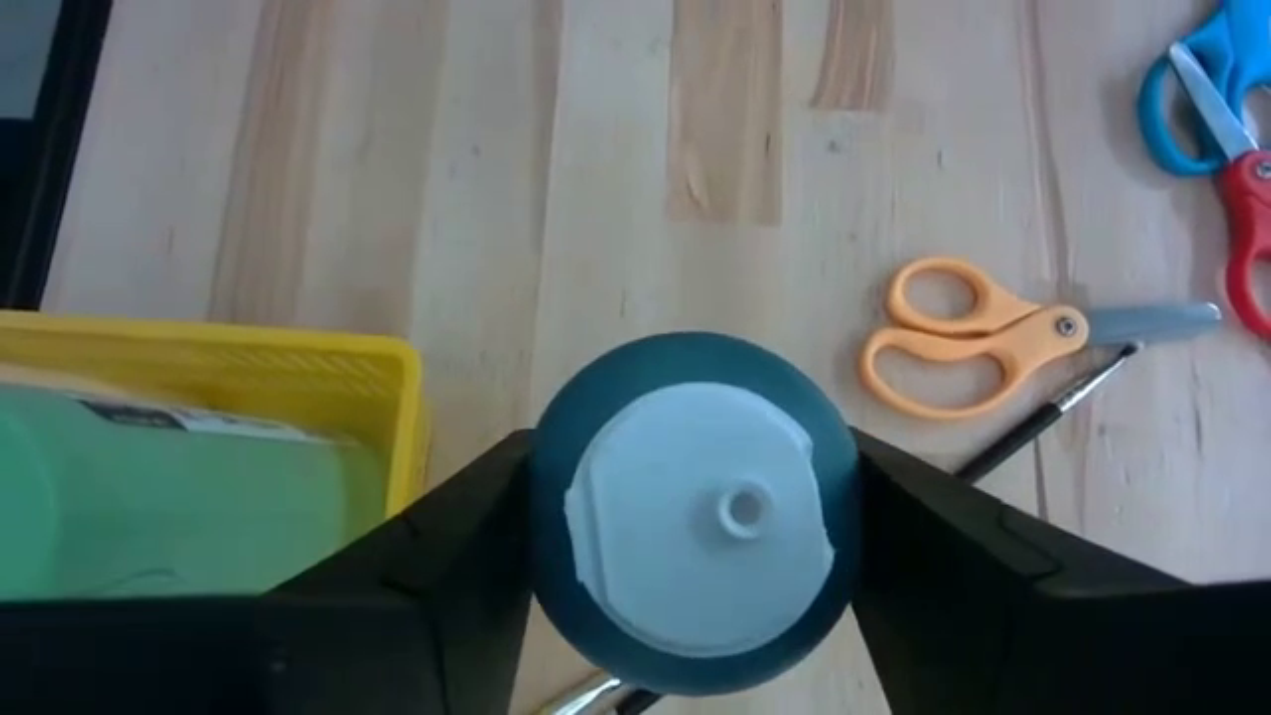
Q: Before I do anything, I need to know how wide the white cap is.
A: 2.7 cm
